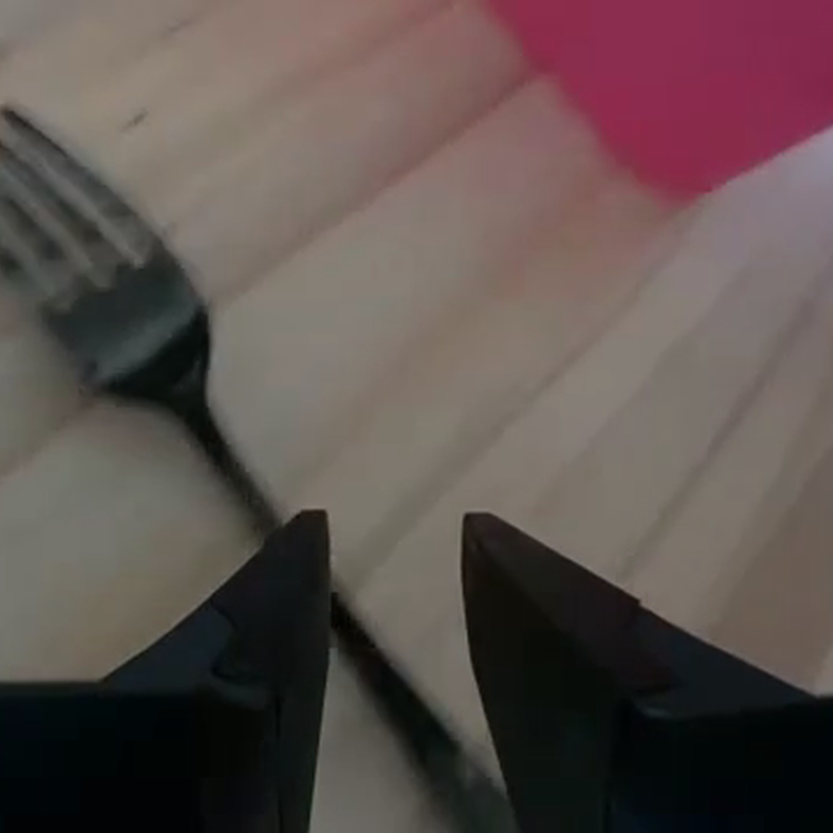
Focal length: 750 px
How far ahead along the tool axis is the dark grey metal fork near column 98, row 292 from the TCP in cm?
2.2 cm
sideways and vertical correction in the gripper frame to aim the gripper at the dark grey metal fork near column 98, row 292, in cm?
Left 4.9 cm, up 3.4 cm
